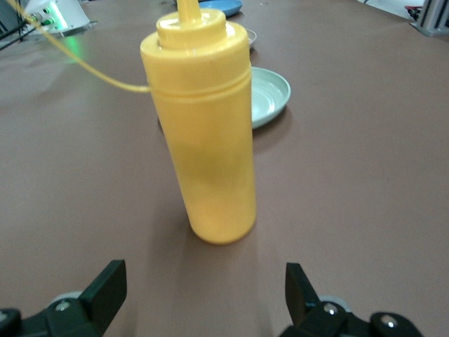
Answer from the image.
**Question:** What planar move lines the claw up with the yellow squeeze bottle @ column 195, row 57, no forward motion?
a: left: 0.4 centimetres, up: 11.7 centimetres
b: left: 0.4 centimetres, down: 11.7 centimetres
**Answer:** a

